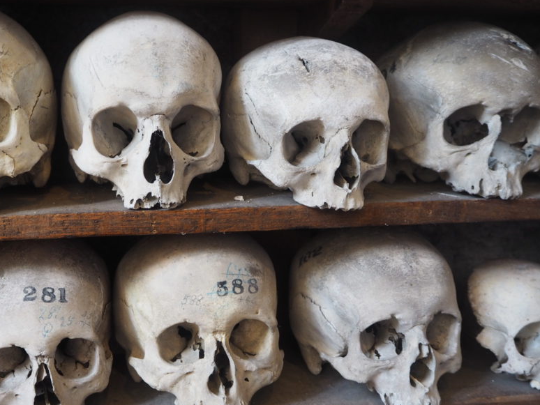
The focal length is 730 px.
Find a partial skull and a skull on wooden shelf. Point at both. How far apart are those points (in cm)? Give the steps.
Partial skull: at (143, 109), depth ≈ 60.9 cm
Skull on wooden shelf: at (38, 330), depth ≈ 62.2 cm
Gap in the image plane ≈ 20.6 cm
Depth gap = 62.2 - 60.9 = 1.3 cm
Straight-line distance = sqrt(gap in the image plane^2 + depth gap^2) = sqrt(20.6^2 + 1.3^2) = 20.6 cm
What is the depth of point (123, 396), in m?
0.70
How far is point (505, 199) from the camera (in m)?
0.66
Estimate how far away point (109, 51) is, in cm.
62.4
